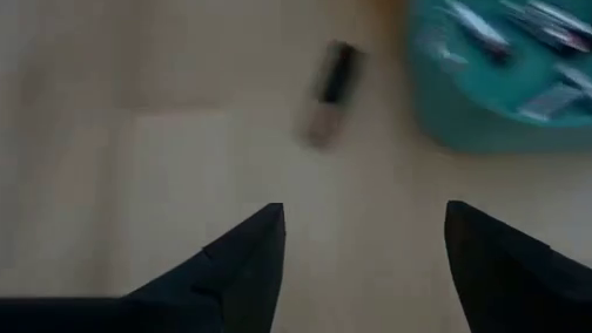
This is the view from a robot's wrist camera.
Question: Tell me the distance from the viewpoint to the teal tray at (471,110). Give it in inches.
Answer: 5.0 in

Question: what depth is the spot at pixel (67,196) at
Give it in inches.
Answer: 6.4 in

Question: dist the spot at pixel (226,176) to the teal tray at (471,110) in inches?
Answer: 4.0 in

Question: How distant is the spot at pixel (67,196) from the spot at pixel (559,133) in inches?
Answer: 7.7 in

Question: Compute the depth of the spot at pixel (174,38) in camera coordinates. Give it in inches.
Answer: 7.3 in

Question: I'm trying to figure out if the spot at pixel (559,133) or the spot at pixel (464,14) is closer to the camera. Which?
Answer: The spot at pixel (559,133)

